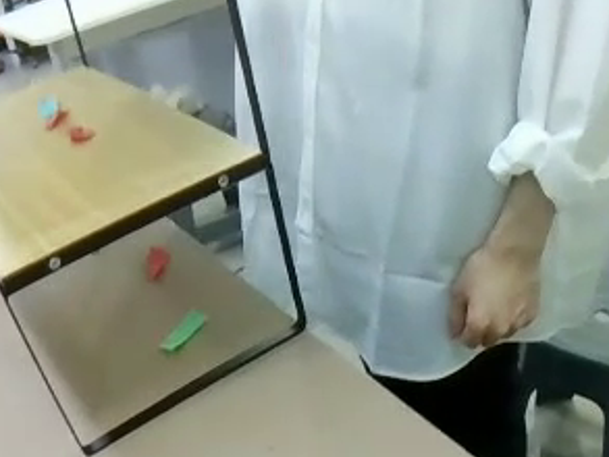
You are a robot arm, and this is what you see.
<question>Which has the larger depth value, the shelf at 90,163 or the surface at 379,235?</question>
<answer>The surface at 379,235.</answer>
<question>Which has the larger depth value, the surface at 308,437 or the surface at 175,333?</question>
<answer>The surface at 175,333.</answer>
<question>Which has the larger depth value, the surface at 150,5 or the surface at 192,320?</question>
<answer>The surface at 150,5.</answer>
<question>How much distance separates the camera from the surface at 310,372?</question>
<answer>568 millimetres.</answer>
